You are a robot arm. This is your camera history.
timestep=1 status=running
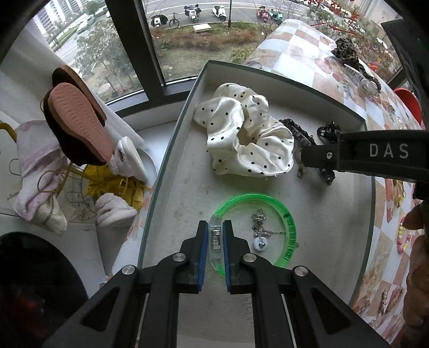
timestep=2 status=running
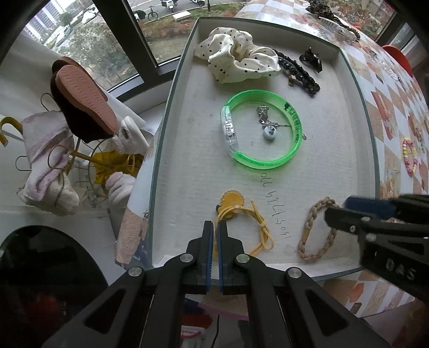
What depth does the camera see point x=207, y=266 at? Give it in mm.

It's about 76 millimeters away.

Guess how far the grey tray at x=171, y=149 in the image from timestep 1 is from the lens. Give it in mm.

About 124 millimeters from the camera.

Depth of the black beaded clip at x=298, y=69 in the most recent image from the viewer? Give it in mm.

150 millimeters from the camera.

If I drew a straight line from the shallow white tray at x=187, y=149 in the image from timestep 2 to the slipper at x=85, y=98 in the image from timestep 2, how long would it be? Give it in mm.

Approximately 295 millimeters.

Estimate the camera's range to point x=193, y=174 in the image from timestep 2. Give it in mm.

It's roughly 147 millimeters from the lens.

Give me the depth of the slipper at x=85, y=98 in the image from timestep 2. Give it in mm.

It's roughly 230 millimeters from the lens.

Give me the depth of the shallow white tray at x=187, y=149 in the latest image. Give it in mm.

Looks like 150 millimeters.

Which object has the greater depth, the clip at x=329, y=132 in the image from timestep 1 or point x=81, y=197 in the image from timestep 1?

Farther: point x=81, y=197 in the image from timestep 1

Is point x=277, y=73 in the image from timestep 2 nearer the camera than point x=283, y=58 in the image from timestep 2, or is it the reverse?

I'd say point x=277, y=73 in the image from timestep 2.

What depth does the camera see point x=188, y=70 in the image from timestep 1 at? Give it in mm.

1218 millimeters from the camera.

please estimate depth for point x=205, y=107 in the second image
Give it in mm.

The camera is 153 millimeters from point x=205, y=107 in the second image.

